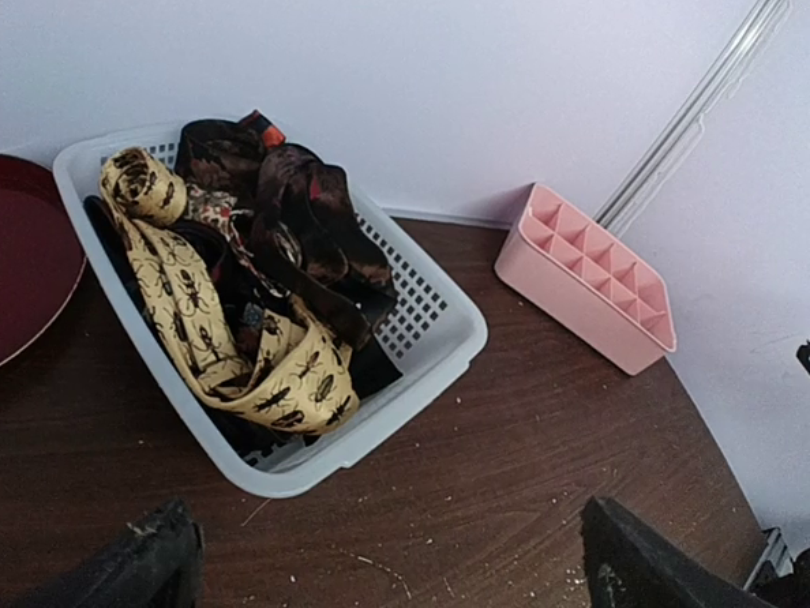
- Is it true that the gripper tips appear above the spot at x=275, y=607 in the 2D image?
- yes
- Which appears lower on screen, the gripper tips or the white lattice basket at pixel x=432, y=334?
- the gripper tips
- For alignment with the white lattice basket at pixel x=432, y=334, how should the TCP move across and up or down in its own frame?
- 1.5 inches right and 4.9 inches down
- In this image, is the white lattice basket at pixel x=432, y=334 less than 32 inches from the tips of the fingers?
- yes
